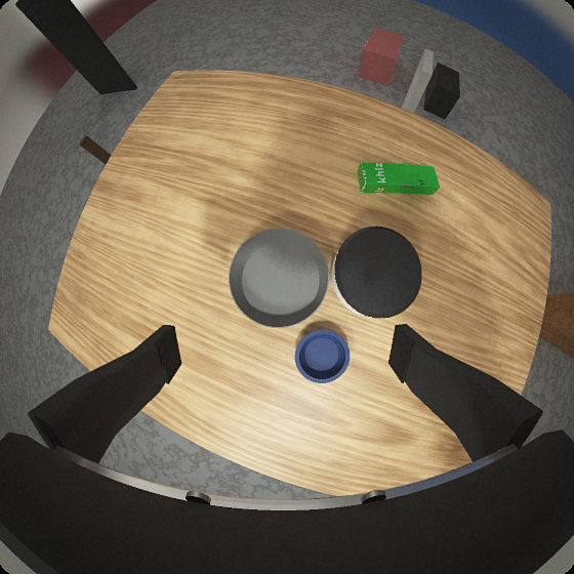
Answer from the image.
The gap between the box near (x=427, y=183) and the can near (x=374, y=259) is 4.9 cm.
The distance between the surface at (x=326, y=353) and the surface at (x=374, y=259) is 10.1 cm.
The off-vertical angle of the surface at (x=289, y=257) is 90°.
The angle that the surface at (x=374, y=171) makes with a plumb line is 90°.
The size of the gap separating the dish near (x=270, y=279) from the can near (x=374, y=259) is 0.4 cm.
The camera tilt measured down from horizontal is 83°.
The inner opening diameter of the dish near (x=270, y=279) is 9.2 cm.
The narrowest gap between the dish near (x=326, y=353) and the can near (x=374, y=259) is 2.6 cm.
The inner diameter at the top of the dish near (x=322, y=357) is 4.4 cm.
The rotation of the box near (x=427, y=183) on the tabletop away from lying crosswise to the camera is 3°.
